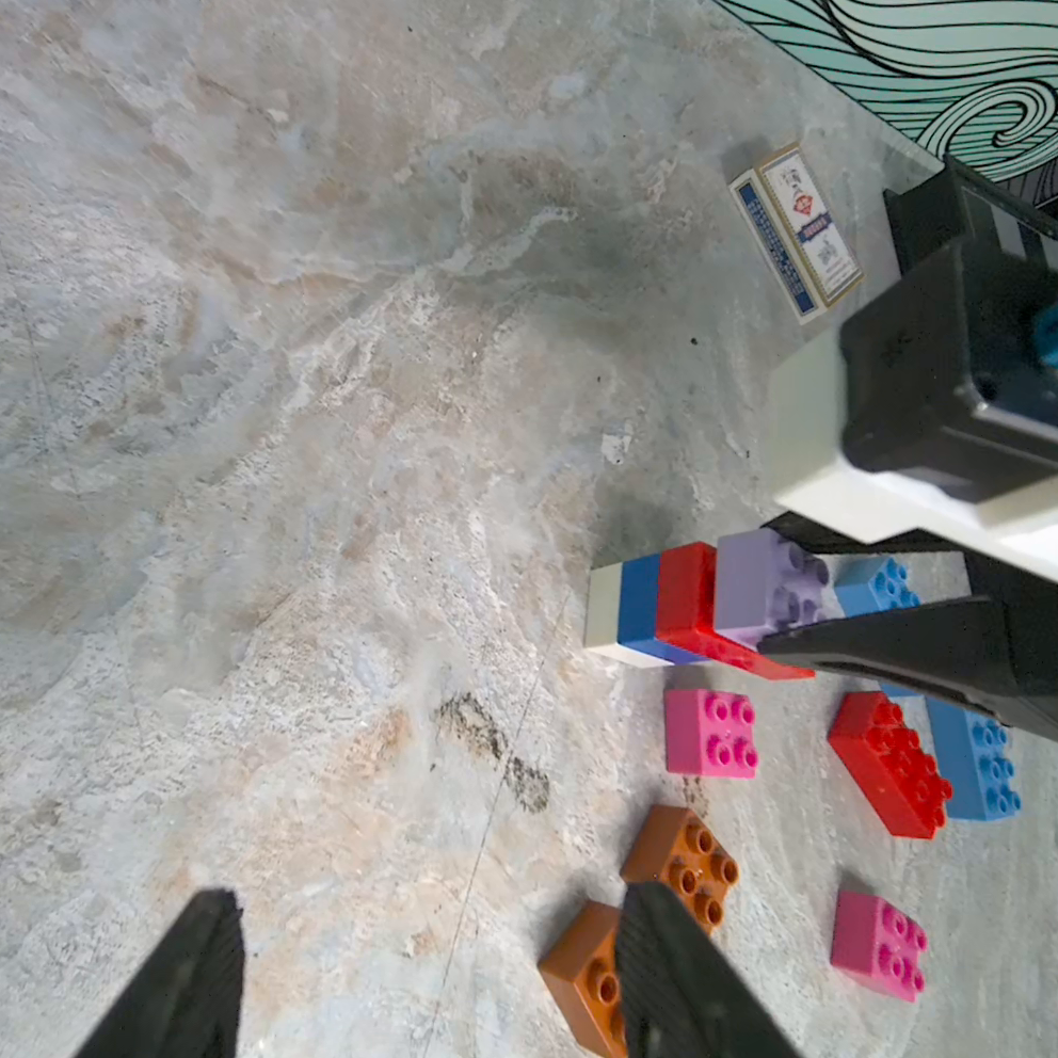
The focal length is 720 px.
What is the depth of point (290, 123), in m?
0.283
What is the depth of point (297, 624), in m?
0.237
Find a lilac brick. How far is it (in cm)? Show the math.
Position in the image: (771, 574)
Endpoints: (716, 585), (822, 590)
Span in the image = sqrt((822 - 716)^2 + (590 - 585)^2) = 106 px
True span: about 3.5 cm
Depth = focal length * true span / span in the image = 720 * 3.5 / 106 = 23.8 cm
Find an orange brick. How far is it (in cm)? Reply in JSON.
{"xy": [579, 970], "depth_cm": 24.3}
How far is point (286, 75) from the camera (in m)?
0.287
